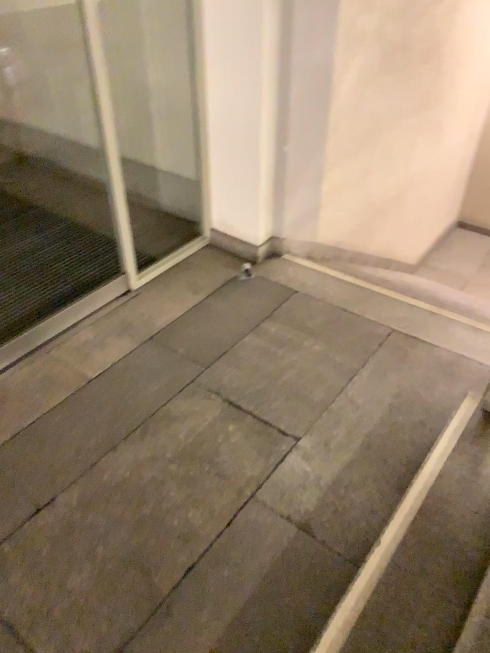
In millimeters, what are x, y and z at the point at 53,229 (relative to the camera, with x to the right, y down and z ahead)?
(-1252, -592, 3539)

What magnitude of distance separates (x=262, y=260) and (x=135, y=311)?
861 millimetres

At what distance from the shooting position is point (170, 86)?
3.09 meters

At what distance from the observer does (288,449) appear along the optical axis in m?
2.08

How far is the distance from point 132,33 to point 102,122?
59 cm

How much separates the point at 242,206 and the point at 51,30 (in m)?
1.90

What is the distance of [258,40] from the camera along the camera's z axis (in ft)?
8.34

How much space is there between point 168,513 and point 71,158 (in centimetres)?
304

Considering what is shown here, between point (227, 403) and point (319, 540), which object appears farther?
point (227, 403)

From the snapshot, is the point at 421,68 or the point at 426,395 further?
the point at 421,68

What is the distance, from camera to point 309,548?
175cm

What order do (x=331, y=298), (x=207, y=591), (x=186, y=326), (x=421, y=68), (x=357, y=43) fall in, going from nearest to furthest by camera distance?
(x=207, y=591) < (x=186, y=326) < (x=331, y=298) < (x=357, y=43) < (x=421, y=68)

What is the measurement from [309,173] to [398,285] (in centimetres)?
91

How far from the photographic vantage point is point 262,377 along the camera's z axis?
2.39m

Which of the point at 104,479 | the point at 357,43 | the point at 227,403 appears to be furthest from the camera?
the point at 357,43

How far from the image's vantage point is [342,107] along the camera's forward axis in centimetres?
356

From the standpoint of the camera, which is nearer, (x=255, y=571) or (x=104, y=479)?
(x=255, y=571)

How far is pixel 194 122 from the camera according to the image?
3.09 metres

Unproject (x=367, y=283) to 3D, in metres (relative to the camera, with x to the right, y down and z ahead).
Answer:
(0.74, -0.22, 3.23)

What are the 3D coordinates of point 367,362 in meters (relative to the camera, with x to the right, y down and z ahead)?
(0.57, 0.20, 2.47)

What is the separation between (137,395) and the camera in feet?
7.57

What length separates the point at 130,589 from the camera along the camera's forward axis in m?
1.65

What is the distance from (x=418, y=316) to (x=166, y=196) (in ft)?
5.73
